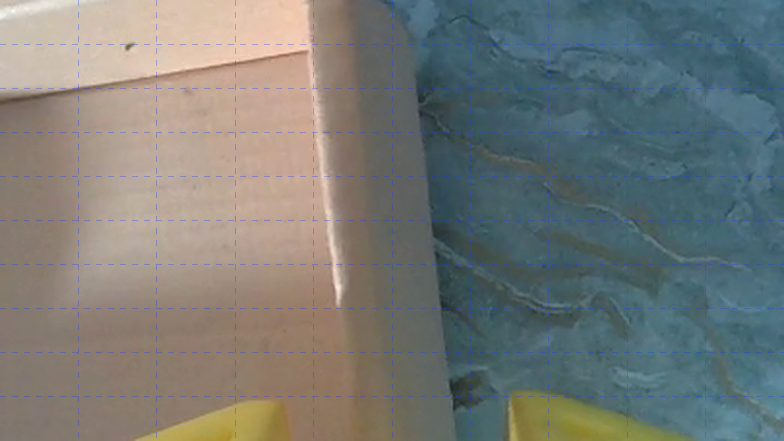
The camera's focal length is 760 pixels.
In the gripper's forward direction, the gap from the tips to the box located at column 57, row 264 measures 5.5 centimetres.
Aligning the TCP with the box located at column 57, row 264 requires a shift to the left.
